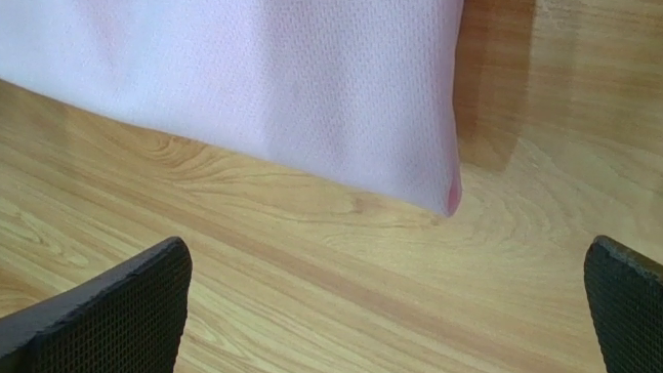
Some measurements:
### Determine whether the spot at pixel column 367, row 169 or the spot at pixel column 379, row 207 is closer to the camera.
spot at pixel column 367, row 169

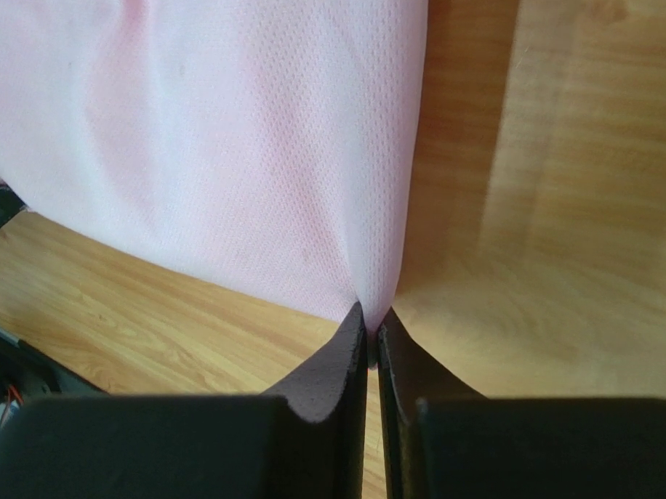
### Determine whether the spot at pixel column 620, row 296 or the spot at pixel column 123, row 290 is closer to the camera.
spot at pixel column 620, row 296

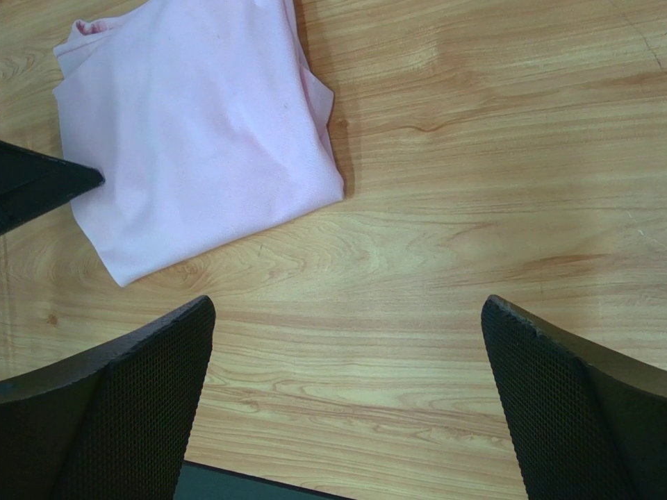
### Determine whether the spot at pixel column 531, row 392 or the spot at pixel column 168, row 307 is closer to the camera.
spot at pixel column 531, row 392

